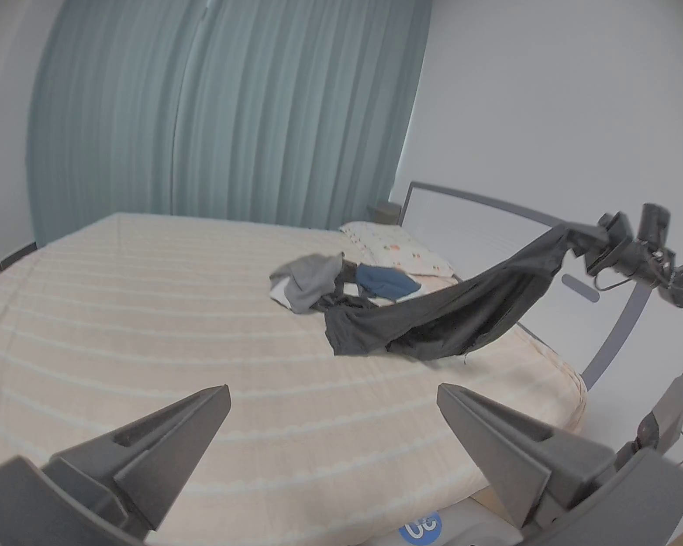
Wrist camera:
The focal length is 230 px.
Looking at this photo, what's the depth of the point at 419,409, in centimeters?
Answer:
Roughly 38.3 cm.
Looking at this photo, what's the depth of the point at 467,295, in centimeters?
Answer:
Roughly 36.7 cm.
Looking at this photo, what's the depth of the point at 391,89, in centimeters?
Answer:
Roughly 148.7 cm.
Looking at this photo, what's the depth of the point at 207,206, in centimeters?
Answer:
Roughly 146.3 cm.
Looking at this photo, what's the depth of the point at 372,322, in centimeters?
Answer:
Roughly 49.5 cm.
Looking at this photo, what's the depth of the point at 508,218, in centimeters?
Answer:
Roughly 84.7 cm.
